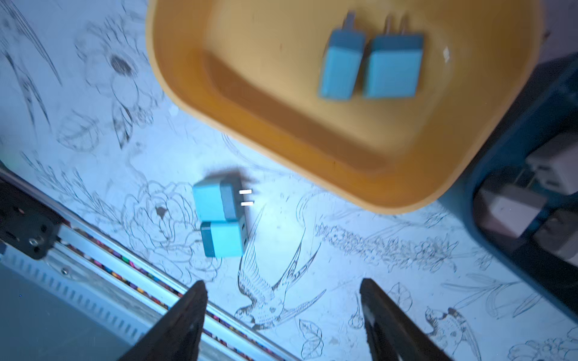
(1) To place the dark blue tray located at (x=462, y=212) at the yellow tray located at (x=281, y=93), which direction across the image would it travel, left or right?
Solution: Left
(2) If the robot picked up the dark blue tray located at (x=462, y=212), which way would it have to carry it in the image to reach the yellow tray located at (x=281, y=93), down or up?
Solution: Up
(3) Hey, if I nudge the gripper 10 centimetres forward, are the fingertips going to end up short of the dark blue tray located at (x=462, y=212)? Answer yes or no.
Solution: No
